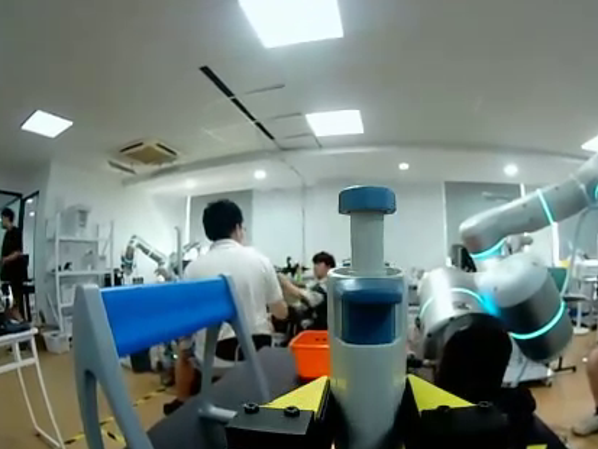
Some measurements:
1. In this picture, how far from the camera is the spot at (155,219), in m? Just the number.
5.87
2. In this picture, how far from the camera is the spot at (375,351), in m? Just the number.
0.08
3. In this picture, how far from the camera is the spot at (510,299), in m? Just the number.
0.32
4. In this picture, how far from the camera is the spot at (451,148), in m? Just the number.
3.77
5. In this picture, how far from the camera is the spot at (493,420), in m? Just the number.
0.05
6. In this picture, how far from the camera is the spot at (396,10), in m? Just the number.
1.62
7. distance camera the spot at (442,73)
Report lengths in m. Just the number.
2.27
